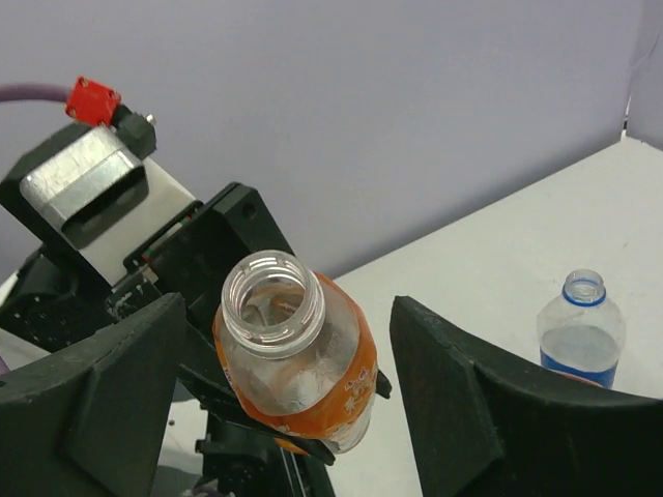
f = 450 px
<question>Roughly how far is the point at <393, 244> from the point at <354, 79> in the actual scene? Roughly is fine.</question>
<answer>~0.30 meters.</answer>
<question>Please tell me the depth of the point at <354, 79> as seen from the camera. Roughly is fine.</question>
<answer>~0.60 meters.</answer>
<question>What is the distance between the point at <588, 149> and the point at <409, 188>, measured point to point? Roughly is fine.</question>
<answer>~0.35 meters.</answer>
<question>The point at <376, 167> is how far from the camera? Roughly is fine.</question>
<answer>~0.69 meters.</answer>
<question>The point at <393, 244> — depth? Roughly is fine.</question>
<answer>~0.80 meters.</answer>
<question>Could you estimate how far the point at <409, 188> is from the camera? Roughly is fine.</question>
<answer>~0.74 meters.</answer>
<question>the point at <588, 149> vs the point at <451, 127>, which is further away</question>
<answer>The point at <588, 149>.</answer>
